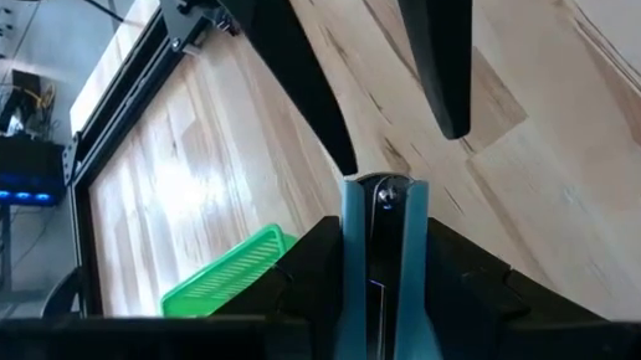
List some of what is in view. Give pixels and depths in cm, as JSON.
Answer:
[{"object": "stapler", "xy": [377, 288], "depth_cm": 9.5}]

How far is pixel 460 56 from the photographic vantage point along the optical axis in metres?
0.085

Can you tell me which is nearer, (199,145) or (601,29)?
(601,29)

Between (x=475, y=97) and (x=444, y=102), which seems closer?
(x=444, y=102)

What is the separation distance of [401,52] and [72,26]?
11.408ft

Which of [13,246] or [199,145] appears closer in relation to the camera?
[199,145]

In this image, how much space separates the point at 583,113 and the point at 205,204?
0.339 meters

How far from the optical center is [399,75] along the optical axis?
275 millimetres

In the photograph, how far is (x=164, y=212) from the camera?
46.9 centimetres

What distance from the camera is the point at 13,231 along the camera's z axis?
9.195ft

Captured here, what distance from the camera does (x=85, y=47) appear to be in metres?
2.792

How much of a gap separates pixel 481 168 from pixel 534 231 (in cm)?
4.6

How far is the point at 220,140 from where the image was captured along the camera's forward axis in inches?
16.23

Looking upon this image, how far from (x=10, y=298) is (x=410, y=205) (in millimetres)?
3253

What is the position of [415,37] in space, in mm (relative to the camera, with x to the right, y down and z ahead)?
(21, -32, 89)

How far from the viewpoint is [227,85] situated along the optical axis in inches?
16.40

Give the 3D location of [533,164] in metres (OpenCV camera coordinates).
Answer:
(0.114, -0.008, 0.208)

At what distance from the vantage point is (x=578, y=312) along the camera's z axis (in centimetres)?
5.8
